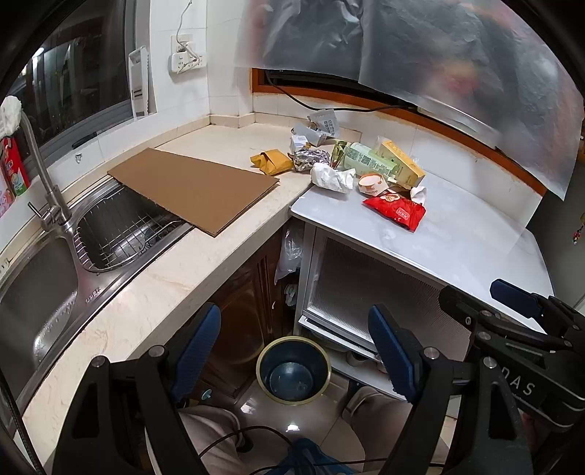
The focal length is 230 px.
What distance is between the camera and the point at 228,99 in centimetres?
63.2

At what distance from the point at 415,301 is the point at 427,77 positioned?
1.603 ft

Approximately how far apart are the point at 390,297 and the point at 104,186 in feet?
2.389

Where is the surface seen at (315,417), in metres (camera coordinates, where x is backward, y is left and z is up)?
(-0.700, -0.096, -0.672)

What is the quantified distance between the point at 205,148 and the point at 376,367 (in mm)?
939

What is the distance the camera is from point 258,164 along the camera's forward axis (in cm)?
43.2

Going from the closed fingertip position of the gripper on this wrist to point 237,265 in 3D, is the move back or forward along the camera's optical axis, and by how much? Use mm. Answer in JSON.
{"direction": "forward", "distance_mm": 172}

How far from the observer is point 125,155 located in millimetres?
497

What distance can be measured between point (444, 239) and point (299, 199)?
261mm

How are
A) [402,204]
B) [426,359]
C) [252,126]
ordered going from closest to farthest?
[426,359], [402,204], [252,126]

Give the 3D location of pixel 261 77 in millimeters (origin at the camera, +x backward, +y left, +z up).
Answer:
(-588, 100, 567)

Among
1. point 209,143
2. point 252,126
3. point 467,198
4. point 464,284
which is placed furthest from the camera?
point 252,126

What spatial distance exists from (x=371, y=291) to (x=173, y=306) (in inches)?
13.66

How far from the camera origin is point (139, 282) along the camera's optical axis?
23.4 cm

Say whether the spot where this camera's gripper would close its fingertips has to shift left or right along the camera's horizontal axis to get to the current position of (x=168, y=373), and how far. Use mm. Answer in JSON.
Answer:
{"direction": "left", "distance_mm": 44}

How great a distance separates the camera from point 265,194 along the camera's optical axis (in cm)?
37.0

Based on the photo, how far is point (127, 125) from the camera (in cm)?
46.2

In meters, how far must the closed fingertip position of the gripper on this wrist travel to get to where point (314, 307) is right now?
0.451

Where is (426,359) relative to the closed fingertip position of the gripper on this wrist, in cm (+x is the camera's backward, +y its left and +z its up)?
(6.5, -5.1, -0.8)

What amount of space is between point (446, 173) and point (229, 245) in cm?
57.7

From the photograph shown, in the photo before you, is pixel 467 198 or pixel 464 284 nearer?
pixel 464 284

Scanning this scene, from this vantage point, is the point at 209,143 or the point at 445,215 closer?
the point at 445,215

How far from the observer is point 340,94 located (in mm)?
512

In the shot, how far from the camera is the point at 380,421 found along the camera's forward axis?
0.392 m

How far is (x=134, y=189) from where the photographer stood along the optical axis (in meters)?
0.383

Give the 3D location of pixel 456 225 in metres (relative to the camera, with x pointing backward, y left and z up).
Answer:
(-0.350, -0.320, 0.041)

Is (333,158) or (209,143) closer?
(333,158)
